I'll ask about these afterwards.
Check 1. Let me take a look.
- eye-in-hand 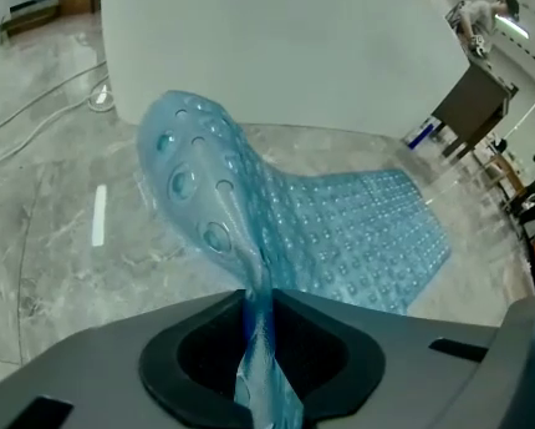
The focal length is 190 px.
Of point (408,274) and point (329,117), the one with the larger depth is point (329,117).
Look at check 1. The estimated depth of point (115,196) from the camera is 29.1 centimeters.
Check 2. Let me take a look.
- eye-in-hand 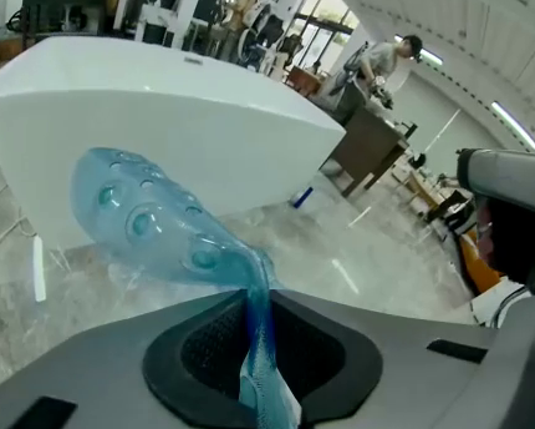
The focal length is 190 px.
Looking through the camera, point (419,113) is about 395.1 centimeters away.
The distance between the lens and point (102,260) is 53.9 centimeters.
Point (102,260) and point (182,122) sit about 57.3 centimeters from each other.
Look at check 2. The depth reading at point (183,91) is 38.0 centimeters.
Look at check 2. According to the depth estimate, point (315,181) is 171.4 centimeters from the camera.
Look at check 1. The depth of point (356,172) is 57.1 centimeters.
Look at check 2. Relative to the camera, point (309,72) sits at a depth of 362.5 centimeters.
